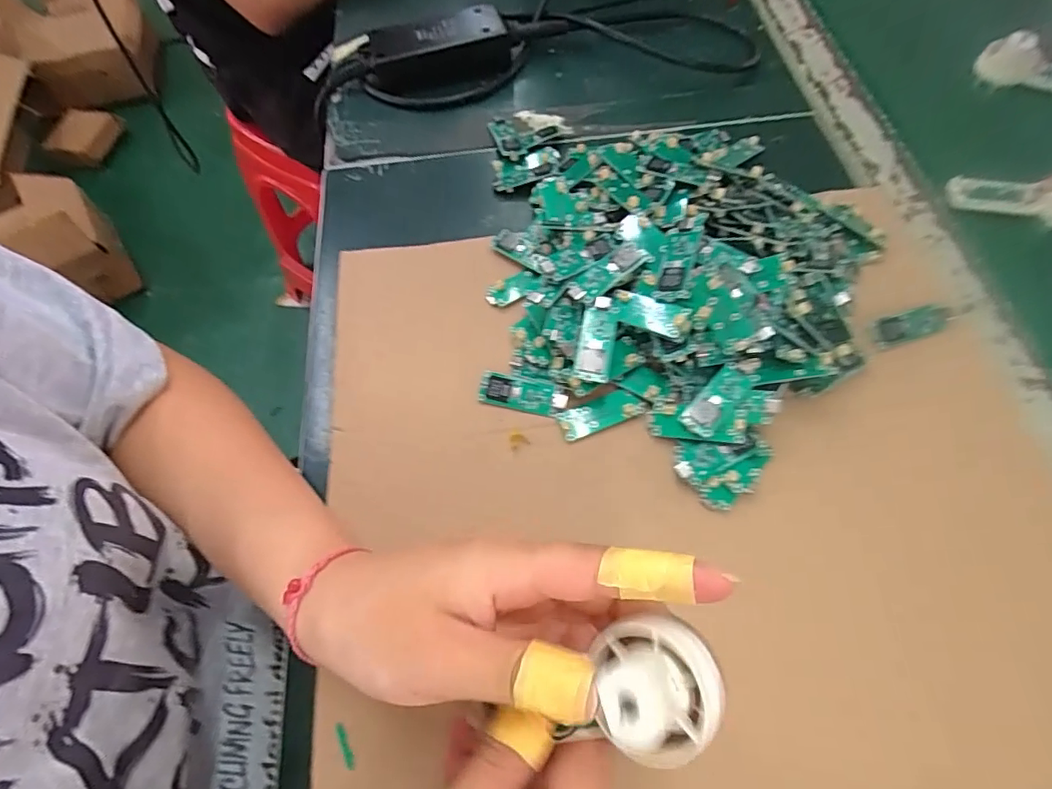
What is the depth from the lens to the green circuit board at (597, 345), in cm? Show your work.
Edge pixels: (598, 308), (589, 381)
Physical size across the line of sight ≈ 4.3 cm
Size in the image = √((598 - 589)² + (381 - 308)²) = 74 px
Focal length ≈ 540 px
Depth = focal length · physical size / size in the image = 540 · 4.3 / 74 = 31.4 cm
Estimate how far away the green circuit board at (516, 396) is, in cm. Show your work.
Edge pixels: (478, 395), (564, 408)
Physical size across the line of sight ≈ 5.1 cm
Size in the image = √((564 - 478)² + (408 - 395)²) = 87 px
Depth = focal length · physical size / size in the image = 540 · 5.1 / 87 = 31.7 cm
